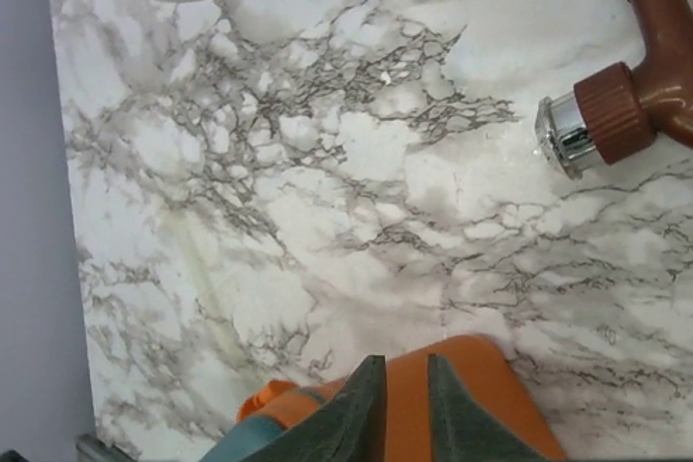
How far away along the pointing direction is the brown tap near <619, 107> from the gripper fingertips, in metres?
The approach-axis offset between the TCP and the brown tap near <619, 107> is 0.113 m.
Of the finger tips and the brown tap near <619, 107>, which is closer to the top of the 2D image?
The brown tap near <619, 107> is nearer the top of the 2D image than the finger tips.
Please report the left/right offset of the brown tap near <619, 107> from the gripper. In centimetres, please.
The left/right displacement of the brown tap near <619, 107> relative to the tool tip is 8.2 cm right.
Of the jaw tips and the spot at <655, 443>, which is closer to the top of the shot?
The jaw tips are nearer the top of the shot than the spot at <655, 443>.
